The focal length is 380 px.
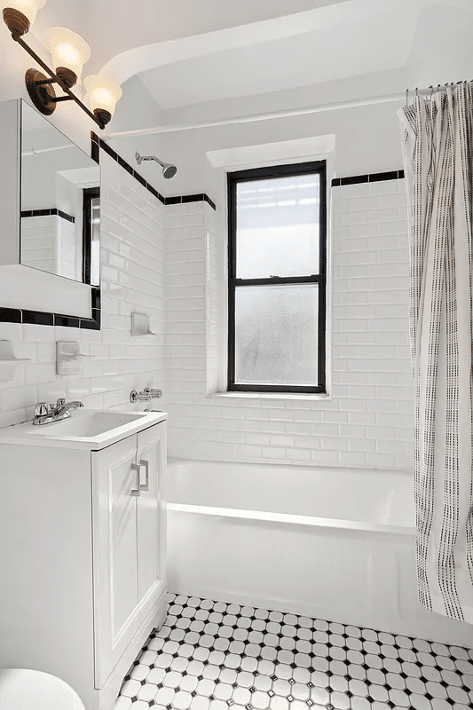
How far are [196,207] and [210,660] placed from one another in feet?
8.28

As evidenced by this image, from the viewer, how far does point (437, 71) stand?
200 centimetres

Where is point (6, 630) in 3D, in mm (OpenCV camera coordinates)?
(-742, 890, 1234)

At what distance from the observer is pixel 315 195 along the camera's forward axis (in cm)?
278

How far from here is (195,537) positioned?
1694 millimetres

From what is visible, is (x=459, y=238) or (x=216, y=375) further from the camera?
(x=216, y=375)

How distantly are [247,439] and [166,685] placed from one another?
1.45m

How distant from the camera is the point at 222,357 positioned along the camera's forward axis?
2906 mm

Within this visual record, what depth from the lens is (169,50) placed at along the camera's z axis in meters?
1.81

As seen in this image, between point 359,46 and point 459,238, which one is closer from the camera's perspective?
point 459,238

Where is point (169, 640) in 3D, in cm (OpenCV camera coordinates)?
(-27, 116, 155)

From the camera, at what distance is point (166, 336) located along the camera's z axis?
277cm

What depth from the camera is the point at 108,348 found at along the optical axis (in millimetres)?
1977

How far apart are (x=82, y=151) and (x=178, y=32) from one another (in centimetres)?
72

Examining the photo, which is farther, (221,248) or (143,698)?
(221,248)

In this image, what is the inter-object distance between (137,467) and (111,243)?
3.99ft

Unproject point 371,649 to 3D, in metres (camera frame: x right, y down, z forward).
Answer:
(0.53, 1.15, 1.50)

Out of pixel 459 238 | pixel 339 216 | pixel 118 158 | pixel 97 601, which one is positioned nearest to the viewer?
pixel 97 601

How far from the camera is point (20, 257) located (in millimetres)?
1313

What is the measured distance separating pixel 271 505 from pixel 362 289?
59.4 inches

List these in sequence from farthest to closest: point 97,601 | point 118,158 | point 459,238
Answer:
point 118,158, point 459,238, point 97,601

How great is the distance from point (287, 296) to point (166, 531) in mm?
1817

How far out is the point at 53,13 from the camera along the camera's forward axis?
1.63 meters
